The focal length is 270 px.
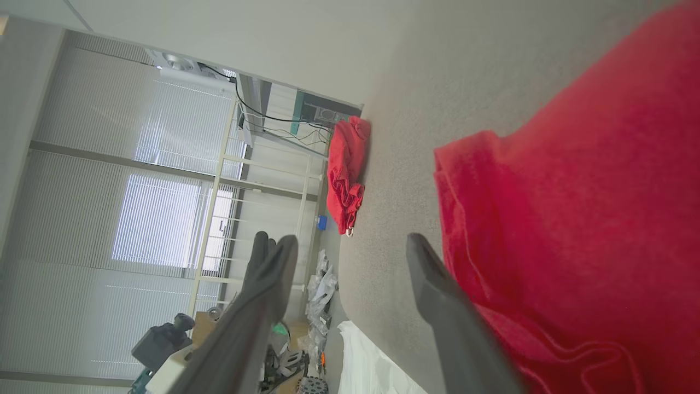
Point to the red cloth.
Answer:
(574, 218)

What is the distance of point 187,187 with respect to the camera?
2157 mm

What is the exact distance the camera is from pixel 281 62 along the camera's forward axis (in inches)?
37.16

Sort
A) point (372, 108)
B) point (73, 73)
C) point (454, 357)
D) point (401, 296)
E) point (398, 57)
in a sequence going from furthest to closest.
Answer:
point (73, 73) → point (372, 108) → point (398, 57) → point (401, 296) → point (454, 357)

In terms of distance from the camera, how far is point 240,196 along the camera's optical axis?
2.296 m

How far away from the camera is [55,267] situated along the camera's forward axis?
1924mm

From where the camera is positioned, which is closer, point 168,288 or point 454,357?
point 454,357

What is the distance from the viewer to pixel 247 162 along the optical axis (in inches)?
90.64

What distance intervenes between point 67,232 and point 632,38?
113.66 inches

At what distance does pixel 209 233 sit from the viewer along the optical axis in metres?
2.238

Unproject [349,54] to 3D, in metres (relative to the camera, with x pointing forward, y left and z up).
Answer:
(0.853, 0.004, 0.524)

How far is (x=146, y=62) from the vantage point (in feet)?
6.529

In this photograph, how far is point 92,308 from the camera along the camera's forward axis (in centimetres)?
201.2

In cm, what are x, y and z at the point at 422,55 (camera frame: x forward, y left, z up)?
(28.8, -7.8, 17.6)

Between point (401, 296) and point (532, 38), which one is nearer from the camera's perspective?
point (532, 38)

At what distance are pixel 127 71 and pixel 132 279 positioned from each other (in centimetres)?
160.0

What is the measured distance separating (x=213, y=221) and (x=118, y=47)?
1466 millimetres

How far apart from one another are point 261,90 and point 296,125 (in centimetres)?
32.3
